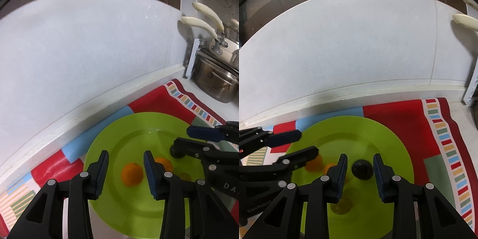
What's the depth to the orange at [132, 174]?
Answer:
13.3cm.
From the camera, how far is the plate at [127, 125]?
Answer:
20.5cm.
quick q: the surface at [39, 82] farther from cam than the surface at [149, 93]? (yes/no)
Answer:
No.
